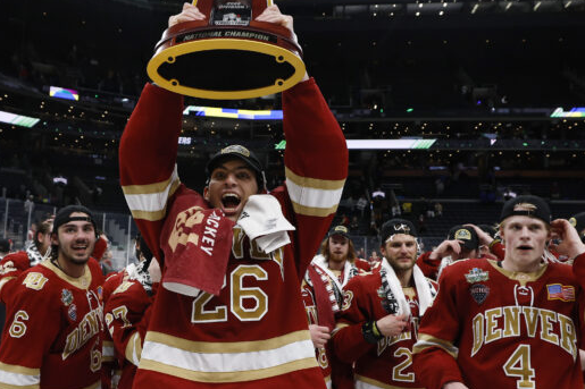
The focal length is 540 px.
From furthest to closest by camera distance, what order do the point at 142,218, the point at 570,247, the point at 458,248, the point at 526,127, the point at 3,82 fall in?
1. the point at 526,127
2. the point at 3,82
3. the point at 458,248
4. the point at 570,247
5. the point at 142,218

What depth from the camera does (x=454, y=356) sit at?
8.98 feet

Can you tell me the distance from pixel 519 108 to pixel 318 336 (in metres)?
30.6

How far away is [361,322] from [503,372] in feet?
3.99

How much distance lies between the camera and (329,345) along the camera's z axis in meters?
3.68

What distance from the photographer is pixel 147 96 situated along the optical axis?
1.97m

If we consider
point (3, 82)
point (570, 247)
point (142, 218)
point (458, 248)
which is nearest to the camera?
point (142, 218)

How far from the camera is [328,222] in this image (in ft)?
6.73

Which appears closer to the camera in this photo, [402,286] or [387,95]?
[402,286]

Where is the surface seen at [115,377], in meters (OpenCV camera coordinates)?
(-1.14, 1.18, 3.42)

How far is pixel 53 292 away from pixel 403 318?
6.38ft

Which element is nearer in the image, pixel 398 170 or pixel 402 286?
pixel 402 286

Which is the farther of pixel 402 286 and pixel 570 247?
pixel 402 286

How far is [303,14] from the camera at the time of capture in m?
28.8

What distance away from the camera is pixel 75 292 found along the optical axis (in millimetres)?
3029

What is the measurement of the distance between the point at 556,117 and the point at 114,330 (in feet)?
97.8

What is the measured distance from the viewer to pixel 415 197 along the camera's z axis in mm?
29120

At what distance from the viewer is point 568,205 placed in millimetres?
27806

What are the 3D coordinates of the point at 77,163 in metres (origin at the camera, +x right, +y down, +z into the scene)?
(-12.03, -1.72, 29.58)

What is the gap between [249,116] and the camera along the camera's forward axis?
1188 inches

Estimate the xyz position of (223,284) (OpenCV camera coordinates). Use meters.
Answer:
(-0.22, 0.28, 1.69)

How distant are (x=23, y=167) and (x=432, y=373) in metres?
28.2

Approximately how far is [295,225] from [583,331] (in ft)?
5.78
